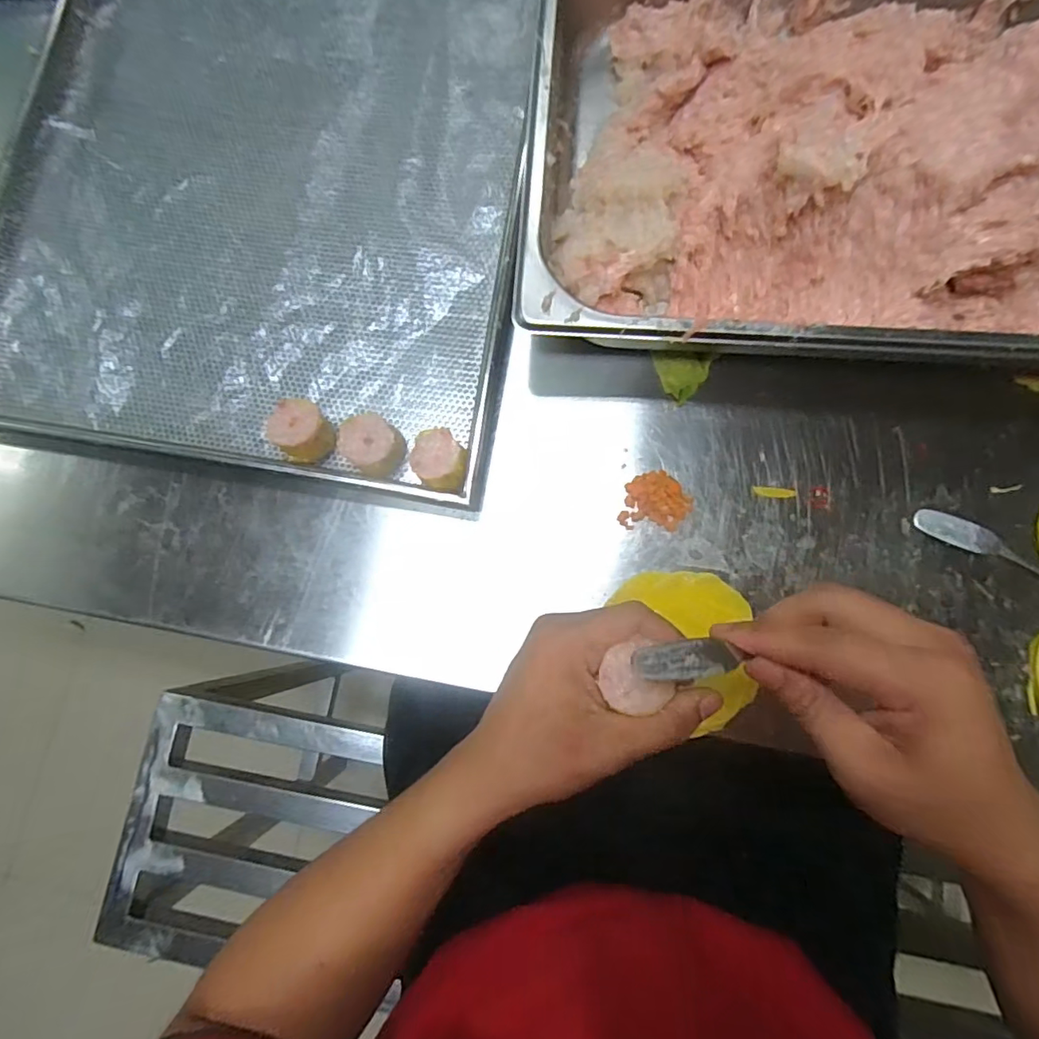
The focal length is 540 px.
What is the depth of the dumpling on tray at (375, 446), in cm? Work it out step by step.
Endpoints: (336, 447), (407, 447)
Real size ≈ 5.0 cm
Apparent size = 407 - 336 = 71 px
Distance = focal length · real size / apparent size = 540 · 5.0 / 71 = 38.0 cm
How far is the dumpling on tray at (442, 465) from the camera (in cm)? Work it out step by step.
Endpoints: (439, 427), (439, 493)
Real size ≈ 4.6 cm
Apparent size = 493 - 427 = 66 px
Distance = focal length · real size / apparent size = 540 · 4.6 / 66 = 37.6 cm
